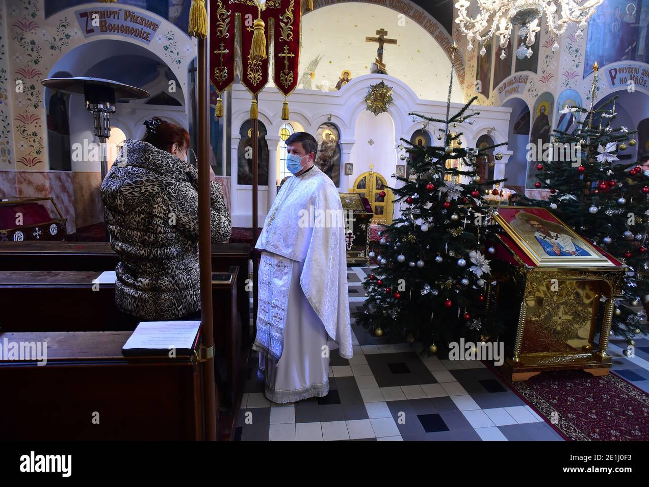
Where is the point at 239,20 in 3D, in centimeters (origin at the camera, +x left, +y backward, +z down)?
(78, -350, -204)

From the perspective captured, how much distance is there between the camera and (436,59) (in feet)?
48.9

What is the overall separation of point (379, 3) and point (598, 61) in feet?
25.6

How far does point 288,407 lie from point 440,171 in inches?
95.9

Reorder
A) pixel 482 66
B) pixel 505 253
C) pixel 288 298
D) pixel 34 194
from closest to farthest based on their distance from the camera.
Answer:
pixel 288 298 < pixel 505 253 < pixel 34 194 < pixel 482 66

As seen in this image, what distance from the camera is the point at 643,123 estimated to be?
9.81m

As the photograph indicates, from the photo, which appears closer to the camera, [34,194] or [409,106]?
[34,194]

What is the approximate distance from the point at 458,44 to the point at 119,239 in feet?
55.2

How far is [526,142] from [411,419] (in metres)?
12.4

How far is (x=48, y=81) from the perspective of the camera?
3.51 m

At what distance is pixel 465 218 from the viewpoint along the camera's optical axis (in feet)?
11.9

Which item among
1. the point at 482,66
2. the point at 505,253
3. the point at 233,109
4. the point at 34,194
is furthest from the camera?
the point at 482,66

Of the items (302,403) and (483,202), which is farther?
(483,202)

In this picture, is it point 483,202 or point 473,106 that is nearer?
point 483,202

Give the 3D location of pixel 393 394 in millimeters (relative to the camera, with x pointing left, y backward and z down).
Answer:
(-574, -3195, 1265)

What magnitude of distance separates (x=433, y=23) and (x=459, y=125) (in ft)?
18.2

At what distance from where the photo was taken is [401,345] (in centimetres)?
415

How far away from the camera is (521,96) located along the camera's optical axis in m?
12.0

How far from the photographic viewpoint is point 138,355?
1558mm

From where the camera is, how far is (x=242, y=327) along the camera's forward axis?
381cm

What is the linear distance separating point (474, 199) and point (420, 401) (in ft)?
6.18

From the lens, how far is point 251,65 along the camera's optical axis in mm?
3543

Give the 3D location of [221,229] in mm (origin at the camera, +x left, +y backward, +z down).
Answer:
(537, -1988, -74)
